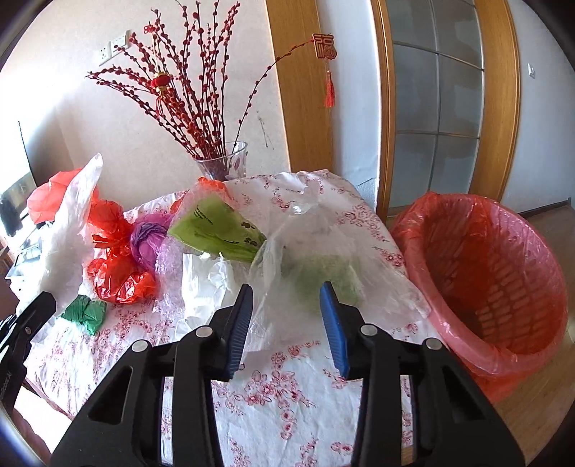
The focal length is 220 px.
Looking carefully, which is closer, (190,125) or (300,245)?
(300,245)

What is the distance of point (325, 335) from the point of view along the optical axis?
0.553ft

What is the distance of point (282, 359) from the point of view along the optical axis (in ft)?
0.51

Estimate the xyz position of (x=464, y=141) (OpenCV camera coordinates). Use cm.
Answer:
(117.5, -60.7, 101.7)

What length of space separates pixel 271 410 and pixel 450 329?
0.15m

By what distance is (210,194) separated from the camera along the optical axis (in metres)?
0.28

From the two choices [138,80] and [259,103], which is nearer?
[138,80]

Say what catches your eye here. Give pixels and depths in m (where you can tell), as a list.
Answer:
- cloudy bag [323, 266]: 0.205 m
- red-lined basket [481, 273]

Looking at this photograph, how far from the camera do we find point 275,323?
0.18 meters

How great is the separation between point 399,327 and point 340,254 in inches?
3.57

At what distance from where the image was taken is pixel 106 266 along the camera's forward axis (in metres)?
0.19

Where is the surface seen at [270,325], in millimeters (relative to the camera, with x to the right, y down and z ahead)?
(-14, 80, 181)

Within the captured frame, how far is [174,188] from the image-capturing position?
0.82 meters

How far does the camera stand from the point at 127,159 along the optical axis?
708mm

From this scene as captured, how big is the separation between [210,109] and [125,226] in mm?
380

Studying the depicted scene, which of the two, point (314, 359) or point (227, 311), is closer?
point (227, 311)

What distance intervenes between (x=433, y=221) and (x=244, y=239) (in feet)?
0.81

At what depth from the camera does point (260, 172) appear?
0.82 metres
